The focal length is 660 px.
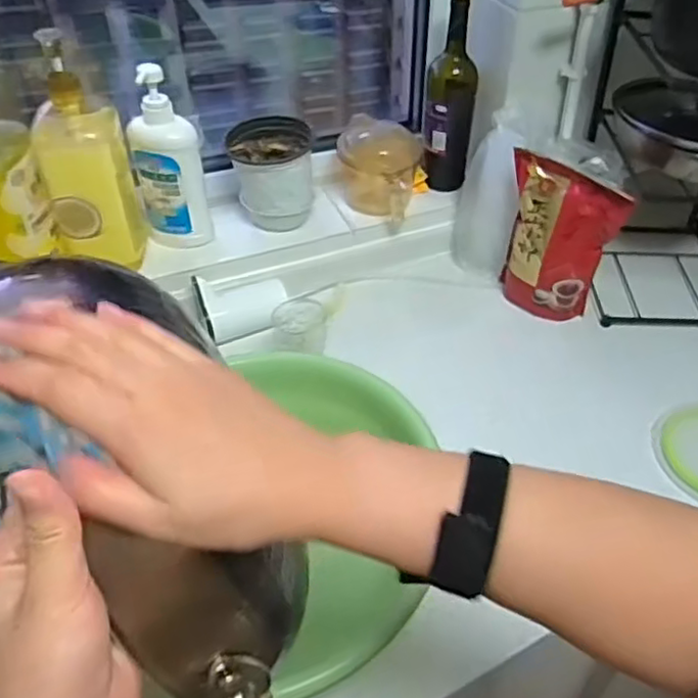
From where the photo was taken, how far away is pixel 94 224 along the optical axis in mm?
852

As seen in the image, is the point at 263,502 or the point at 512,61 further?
the point at 512,61

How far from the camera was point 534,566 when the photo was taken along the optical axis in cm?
31.6

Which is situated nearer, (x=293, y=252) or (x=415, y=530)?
(x=415, y=530)

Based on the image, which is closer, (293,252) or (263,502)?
(263,502)

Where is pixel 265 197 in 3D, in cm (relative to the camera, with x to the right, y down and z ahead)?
(-11.0, -21.9, 93.9)

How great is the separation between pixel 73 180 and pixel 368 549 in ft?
2.181

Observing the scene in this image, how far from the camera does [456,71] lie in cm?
95.0

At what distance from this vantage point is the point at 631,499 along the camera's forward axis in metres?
0.309

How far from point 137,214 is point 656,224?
902 millimetres

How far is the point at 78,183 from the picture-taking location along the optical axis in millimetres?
818

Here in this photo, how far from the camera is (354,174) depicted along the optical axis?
3.258ft

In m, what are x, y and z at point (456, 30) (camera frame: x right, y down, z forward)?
(0.160, -0.469, 0.908)

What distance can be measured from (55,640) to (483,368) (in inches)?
31.86

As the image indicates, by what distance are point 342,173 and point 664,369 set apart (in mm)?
569

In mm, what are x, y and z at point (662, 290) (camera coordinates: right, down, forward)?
(531, -101, 1038)

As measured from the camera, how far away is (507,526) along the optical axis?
0.323m

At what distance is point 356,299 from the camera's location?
101.8cm

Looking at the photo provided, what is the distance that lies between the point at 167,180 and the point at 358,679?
0.622 meters

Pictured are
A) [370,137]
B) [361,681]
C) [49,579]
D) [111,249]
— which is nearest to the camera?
[49,579]

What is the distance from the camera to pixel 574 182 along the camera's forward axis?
2.729 feet

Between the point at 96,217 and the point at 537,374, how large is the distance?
649 millimetres

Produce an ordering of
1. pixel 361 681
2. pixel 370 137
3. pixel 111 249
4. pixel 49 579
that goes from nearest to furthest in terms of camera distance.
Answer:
pixel 49 579
pixel 361 681
pixel 111 249
pixel 370 137
